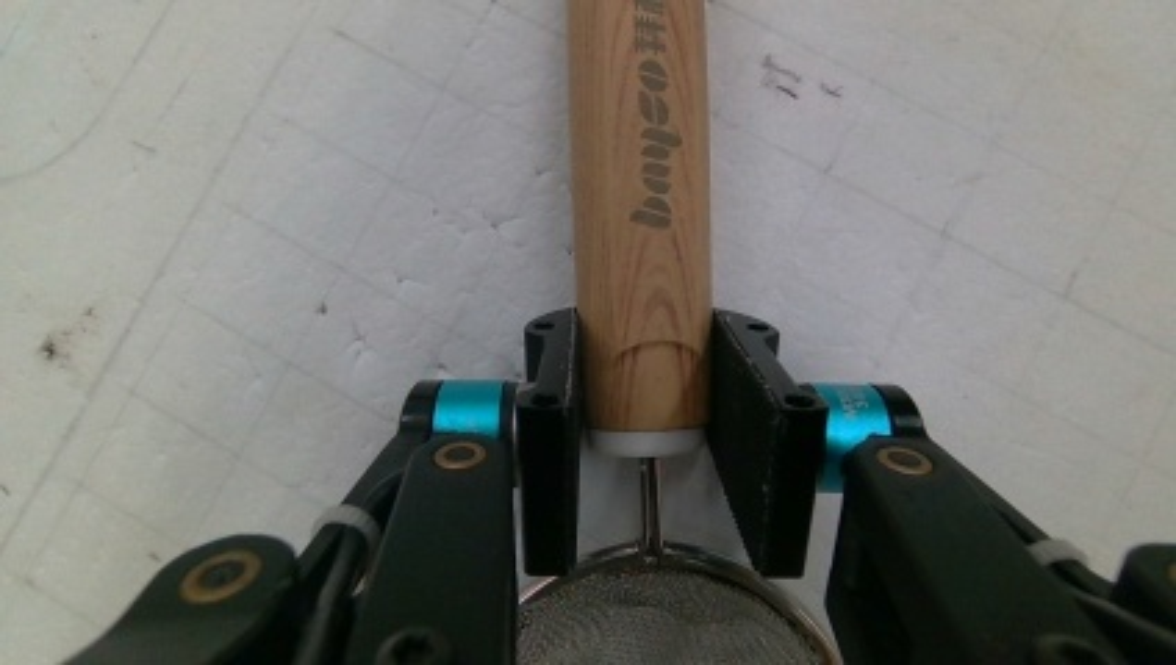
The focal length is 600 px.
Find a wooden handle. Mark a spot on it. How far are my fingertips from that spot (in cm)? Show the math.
Where the fingertips would meet: at (639, 372), depth ≈ 11.4 cm
Wooden handle: at (633, 40), depth ≈ 8.1 cm
Forward = object depth - fingertip depth = 8.1 - 11.4 = -3.3 cm
Right of the fingertips ≈ -0.3 cm
Down from the fingertips ≈ -4.7 cm
Straight-line distance = sqrt(forward^2 + right^2 + down^2) = sqrt((-3.3)^2 + (-0.3)^2 + (-4.7)^2) = 5.8 cm
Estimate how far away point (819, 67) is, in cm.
11.4
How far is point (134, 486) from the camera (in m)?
0.12
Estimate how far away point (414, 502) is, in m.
0.06
